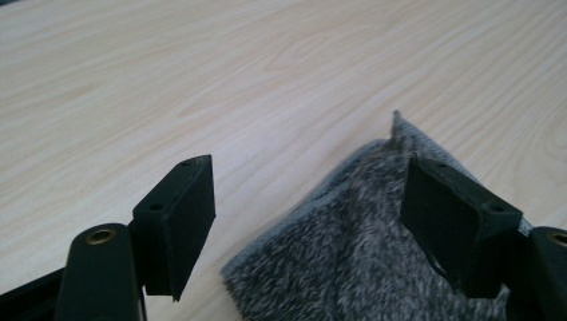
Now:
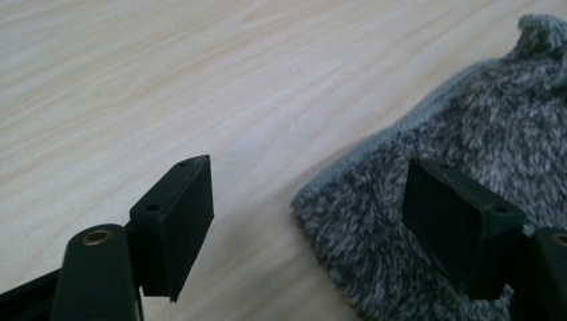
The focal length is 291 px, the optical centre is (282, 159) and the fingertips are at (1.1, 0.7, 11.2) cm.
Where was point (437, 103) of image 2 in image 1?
[336, 180]
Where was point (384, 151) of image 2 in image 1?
[302, 223]
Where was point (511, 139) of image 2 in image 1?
[383, 209]
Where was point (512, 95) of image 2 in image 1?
[380, 176]
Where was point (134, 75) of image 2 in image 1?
[85, 170]
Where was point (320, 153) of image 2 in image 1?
[242, 229]
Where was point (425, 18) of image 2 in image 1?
[329, 105]
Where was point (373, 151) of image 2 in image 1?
[291, 225]
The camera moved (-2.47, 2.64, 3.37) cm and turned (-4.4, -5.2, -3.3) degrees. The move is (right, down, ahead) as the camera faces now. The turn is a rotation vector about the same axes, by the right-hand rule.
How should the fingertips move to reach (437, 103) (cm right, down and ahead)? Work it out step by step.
In image 1: (336, 180)
Lens distortion: small
Without the rotation = (336, 180) rotated by (4.4, 5.2, 3.3) degrees = (363, 162)
Disparity in x = 363 − 437 = -74 px
Pixels from centre = 363 − 282 = 81 px
Depth = (focal length × move right − pixels from centre × move ahead) ÷ disparity = (291 × (-2.47) − 81 × 3.37) ÷ (-74) = (-718.77 − 272.97) ÷ (-74) = -991.74 ÷ (-74) = 13.4 cm
Right of the camera ≈ 7.3 cm
Down from the camera ≈ -2.6 cm
From the fingertips = (right, down, depth) − fingertips = (7.3, -2.6, 13.4) − (1.1, 0.7, 11.2) = (6.2, -3.3, 2.2) cm
Between the fingers? no
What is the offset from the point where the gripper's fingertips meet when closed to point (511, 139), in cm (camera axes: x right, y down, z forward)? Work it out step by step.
In image 1: (383, 209)
Lens distortion: small
Without the rotation = (383, 209) rotated by (4.4, 5.2, 3.3) degrees = (410, 194)
Disparity in x = 410 − 511 = -101 px
Pixels from centre = 410 − 282 = 128 px
Depth = (focal length × move right − pixels from centre × move ahead) ÷ disparity = (291 × (-2.47) − 128 × 3.37) ÷ (-101) = (-718.77 − 431.36) ÷ (-101) = -1150.13 ÷ (-101) = 11.4 cm
Right of the camera = (x − centre x) × depth ÷ focal length = (511 − 282) × 11.4 ÷ 291 = 9.0 cm
Down from the camera = (y − centre y) × depth ÷ focal length = (139 − 159) × 11.4 ÷ 291 = -0.8 cm
From the fingertips = (right, down, depth) − fingertips = (9.0, -0.8, 11.4) − (1.1, 0.7, 11.2) = (7.9, -1.5, 0.2) cm
Between the fingers? no
